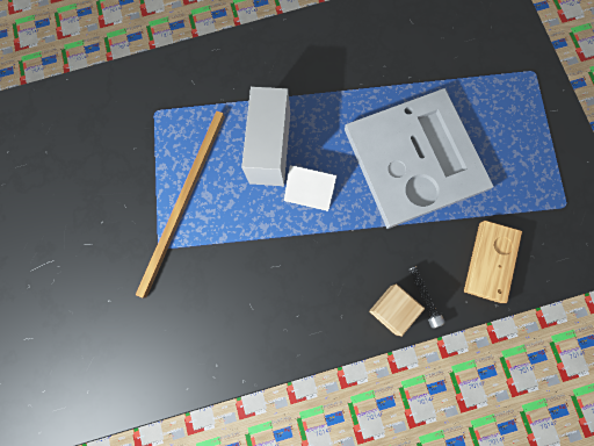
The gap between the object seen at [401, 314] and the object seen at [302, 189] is 13.1 centimetres.
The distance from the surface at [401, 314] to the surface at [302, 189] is 20.7 centimetres.
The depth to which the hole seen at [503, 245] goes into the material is 0.4 centimetres.
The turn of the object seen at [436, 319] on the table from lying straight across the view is 69 degrees.
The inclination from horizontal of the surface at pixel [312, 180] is 41 degrees.
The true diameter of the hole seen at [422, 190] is 4.5 centimetres.
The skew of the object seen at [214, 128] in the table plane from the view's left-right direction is 70 degrees.
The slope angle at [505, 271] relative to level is 2 degrees.
